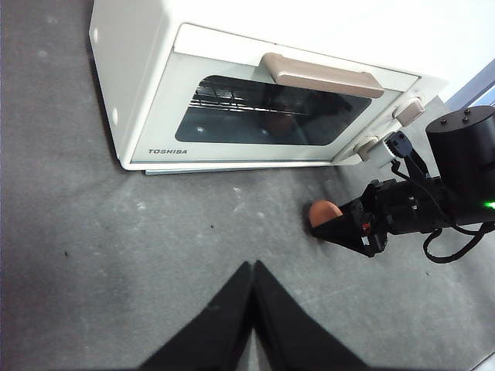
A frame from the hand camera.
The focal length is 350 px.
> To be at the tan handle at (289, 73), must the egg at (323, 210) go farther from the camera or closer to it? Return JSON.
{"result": "closer"}
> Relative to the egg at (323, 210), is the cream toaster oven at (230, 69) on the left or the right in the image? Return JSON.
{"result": "left"}
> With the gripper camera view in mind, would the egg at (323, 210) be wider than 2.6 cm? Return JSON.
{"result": true}
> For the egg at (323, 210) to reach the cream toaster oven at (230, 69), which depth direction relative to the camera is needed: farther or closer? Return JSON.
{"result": "closer"}
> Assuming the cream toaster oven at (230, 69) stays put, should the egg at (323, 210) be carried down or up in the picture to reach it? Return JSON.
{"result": "up"}
